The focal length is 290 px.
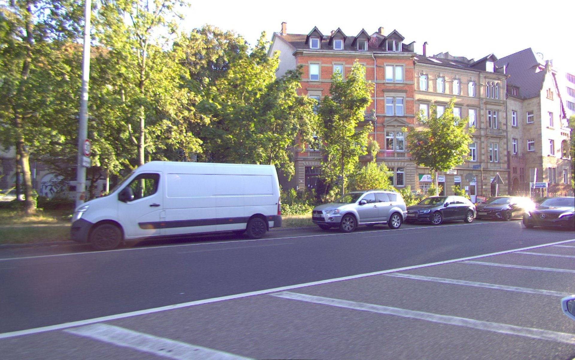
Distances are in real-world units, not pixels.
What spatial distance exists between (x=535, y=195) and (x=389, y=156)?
15567 mm

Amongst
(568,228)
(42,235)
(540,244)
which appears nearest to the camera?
(540,244)

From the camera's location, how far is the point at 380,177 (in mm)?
21191

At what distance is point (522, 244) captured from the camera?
8346 millimetres

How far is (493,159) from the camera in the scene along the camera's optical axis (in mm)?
36493

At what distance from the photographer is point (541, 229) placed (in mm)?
12118

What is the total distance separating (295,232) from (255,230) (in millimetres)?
1749

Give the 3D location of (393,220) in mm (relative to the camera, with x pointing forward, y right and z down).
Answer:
(13113, 4611, 1634)

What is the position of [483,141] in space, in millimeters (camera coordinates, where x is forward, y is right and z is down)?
(35941, 23625, -4752)

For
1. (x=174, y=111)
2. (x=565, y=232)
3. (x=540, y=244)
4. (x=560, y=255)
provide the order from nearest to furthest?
(x=560, y=255)
(x=540, y=244)
(x=565, y=232)
(x=174, y=111)

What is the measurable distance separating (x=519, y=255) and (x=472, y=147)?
34.1 meters

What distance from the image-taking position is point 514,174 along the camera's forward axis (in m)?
37.7

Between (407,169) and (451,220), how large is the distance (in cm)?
1760

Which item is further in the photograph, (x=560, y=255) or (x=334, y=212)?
(x=334, y=212)

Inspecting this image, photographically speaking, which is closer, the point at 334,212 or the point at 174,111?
the point at 334,212

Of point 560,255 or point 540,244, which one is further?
point 540,244

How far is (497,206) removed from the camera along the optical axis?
57.2ft

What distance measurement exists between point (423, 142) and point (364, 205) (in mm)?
9094

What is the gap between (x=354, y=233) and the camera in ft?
34.3

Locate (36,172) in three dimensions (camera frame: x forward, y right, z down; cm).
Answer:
(3430, -2940, -104)

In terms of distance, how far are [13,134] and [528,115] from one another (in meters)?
50.6

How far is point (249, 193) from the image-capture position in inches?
387

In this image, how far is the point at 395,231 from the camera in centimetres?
1131
